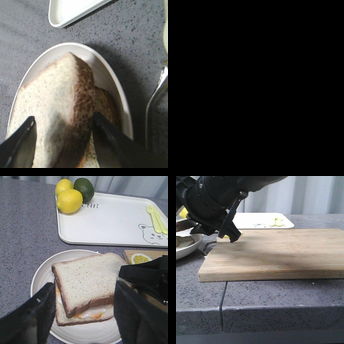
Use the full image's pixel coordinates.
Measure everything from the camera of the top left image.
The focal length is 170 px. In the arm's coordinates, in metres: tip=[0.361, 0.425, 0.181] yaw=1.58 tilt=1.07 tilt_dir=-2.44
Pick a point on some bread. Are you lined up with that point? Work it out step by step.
Bread: at (49, 112)
Where the gripper would land, going straight down: (66, 127)
Gap right in the image ≈ -0.024 m
Gap up in the image ≈ 0.014 m
Image right, in the arm's axes = (cos(yaw), sin(yaw)) = (cos(1.58), sin(1.58)) = (-0.009, 1.000)
Image up, in the arm's axes = (-sin(yaw), cos(yaw)) = (-1.000, -0.009)
Move = gap right · image right + gap up · image up = -0.024 · (-0.009, 1.000) + 0.014 · (-1.000, -0.009) = (-0.014, -0.024) m
Goal = tip + move = (0.361, 0.425) + (-0.014, -0.024) = (0.347, 0.401) m
Distance to move = √((-0.014)² + (-0.024)²) = 0.028 m
Lined up (within 0.02 m)? 0.028 ≥ 0.02, so no
